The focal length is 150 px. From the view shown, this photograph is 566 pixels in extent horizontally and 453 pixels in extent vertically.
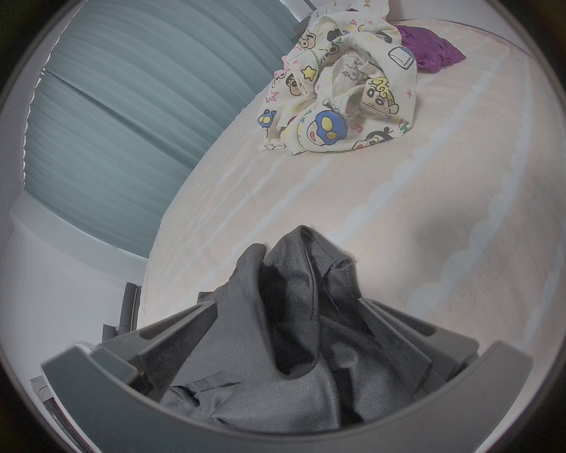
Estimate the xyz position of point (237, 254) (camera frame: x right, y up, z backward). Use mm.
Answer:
(-60, -37, -196)

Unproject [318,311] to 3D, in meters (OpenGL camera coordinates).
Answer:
(0.024, -0.056, -0.091)

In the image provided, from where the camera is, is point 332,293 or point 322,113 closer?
point 332,293

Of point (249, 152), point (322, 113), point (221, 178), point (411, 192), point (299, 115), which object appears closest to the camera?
point (411, 192)

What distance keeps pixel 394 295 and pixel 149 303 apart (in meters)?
0.80

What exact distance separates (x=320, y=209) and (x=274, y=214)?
60 millimetres

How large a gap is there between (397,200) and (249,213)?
18.0 cm

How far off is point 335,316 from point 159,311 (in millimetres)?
532

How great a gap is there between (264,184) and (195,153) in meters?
1.38

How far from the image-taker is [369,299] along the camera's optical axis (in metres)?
0.08

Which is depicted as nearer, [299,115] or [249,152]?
[299,115]

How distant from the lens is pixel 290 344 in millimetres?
83

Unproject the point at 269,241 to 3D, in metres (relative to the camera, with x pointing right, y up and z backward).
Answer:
(-0.015, -0.016, -0.168)

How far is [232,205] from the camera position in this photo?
10.53 inches

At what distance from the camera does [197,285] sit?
0.778 ft

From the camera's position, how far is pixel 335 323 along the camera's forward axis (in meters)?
0.09

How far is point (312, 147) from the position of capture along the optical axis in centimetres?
16.8

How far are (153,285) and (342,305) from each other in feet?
2.48

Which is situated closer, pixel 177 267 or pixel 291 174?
pixel 291 174

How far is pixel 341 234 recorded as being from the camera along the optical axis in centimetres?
11.9

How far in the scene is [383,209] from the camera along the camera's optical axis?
104 millimetres

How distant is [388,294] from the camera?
3.19 inches

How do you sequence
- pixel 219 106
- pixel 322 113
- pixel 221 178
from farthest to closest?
pixel 219 106 > pixel 221 178 > pixel 322 113
